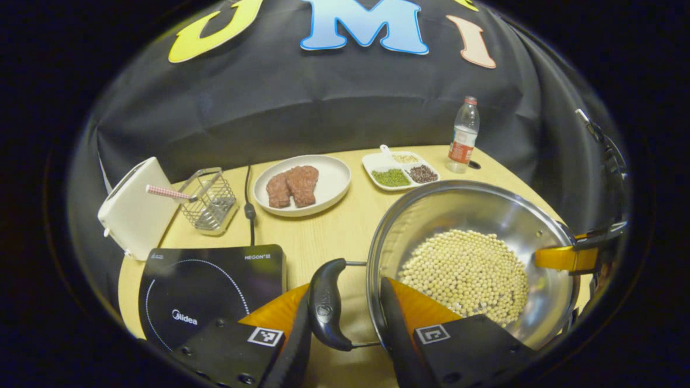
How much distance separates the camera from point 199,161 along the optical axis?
1.553 feet

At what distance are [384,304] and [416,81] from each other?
595mm

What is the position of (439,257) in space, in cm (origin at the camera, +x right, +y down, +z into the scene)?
(12.3, 9.4, 21.0)

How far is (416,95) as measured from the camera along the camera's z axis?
1.504ft

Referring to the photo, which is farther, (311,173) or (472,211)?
(311,173)

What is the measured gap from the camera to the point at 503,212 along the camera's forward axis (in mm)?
206

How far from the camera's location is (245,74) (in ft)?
1.14

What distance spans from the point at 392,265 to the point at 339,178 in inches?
10.88

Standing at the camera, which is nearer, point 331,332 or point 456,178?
point 331,332

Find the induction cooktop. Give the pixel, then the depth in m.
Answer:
[205, 286], 0.155 m

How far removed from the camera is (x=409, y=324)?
7.3cm

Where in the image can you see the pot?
(469, 263)

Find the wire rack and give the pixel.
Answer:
(211, 192)

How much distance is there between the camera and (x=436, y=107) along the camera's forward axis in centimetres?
48.6

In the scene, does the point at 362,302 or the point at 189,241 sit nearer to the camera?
the point at 362,302

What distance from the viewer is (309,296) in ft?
0.36

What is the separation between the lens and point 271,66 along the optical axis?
1.154 feet

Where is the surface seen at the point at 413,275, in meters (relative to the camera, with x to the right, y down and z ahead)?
(0.084, 0.111, 0.197)

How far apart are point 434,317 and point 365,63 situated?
22.54 inches

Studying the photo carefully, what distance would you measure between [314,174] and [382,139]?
0.840 ft
